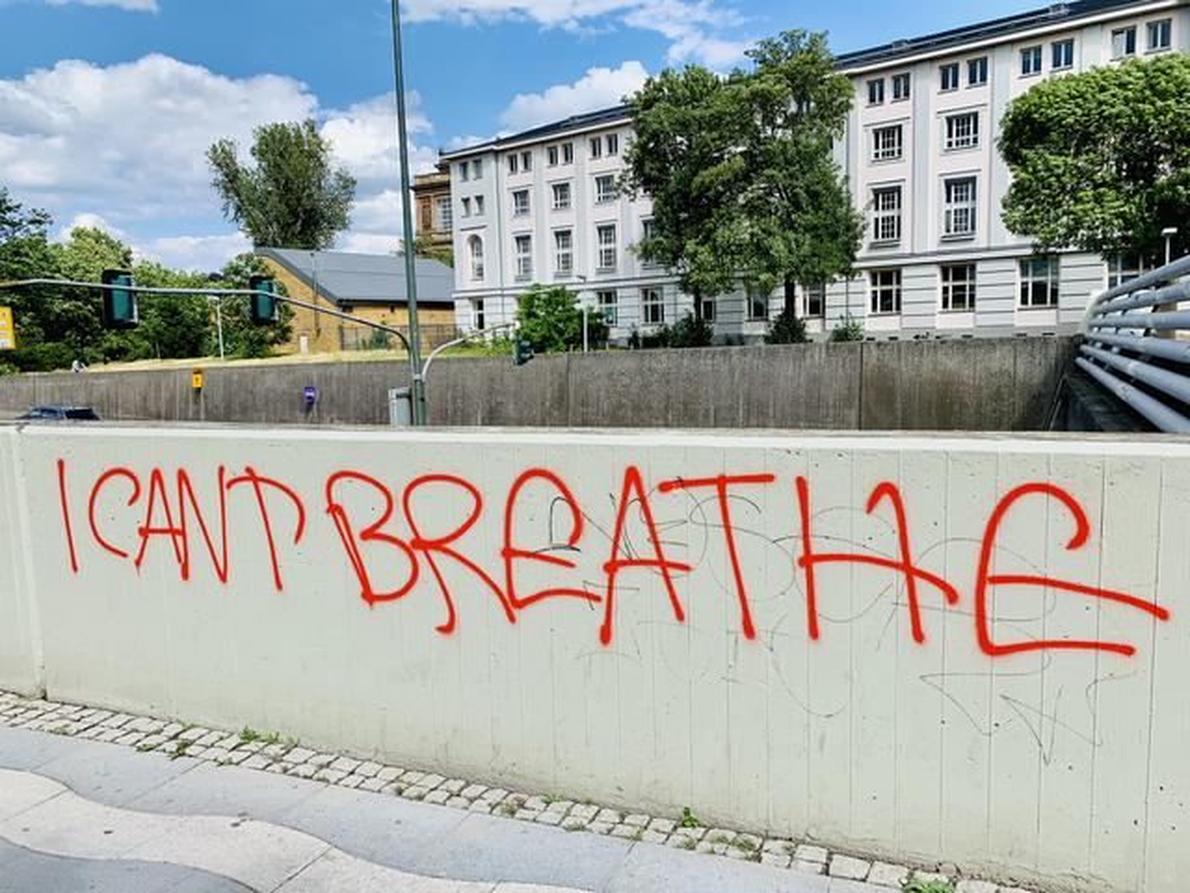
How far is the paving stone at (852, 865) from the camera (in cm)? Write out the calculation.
Edges: (828, 863), (869, 872)
True size ≈ 15.8 cm
Apparent size = √((869 - 828)² + (872 - 863)²) = 42 px
Focal length ≈ 900 px
Depth = focal length · true size / apparent size = 900 · 15.8 / 42 = 338.6 cm
